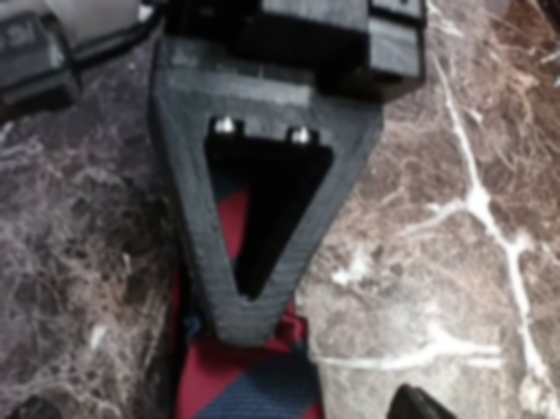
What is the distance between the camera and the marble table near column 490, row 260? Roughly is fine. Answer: About 17 cm.
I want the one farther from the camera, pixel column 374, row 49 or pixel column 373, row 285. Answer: Pixel column 373, row 285.
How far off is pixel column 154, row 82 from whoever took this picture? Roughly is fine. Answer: About 11 cm.
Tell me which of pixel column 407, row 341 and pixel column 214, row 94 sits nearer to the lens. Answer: Pixel column 214, row 94.
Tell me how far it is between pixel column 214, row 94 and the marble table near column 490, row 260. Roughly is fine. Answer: About 13 cm.
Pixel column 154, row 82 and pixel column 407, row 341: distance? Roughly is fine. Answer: About 12 cm.
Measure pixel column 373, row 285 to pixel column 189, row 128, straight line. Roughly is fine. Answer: About 9 cm.
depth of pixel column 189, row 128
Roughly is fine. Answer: About 11 cm.
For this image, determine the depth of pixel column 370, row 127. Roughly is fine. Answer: About 12 cm.
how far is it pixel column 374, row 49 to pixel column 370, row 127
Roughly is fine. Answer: About 3 cm.
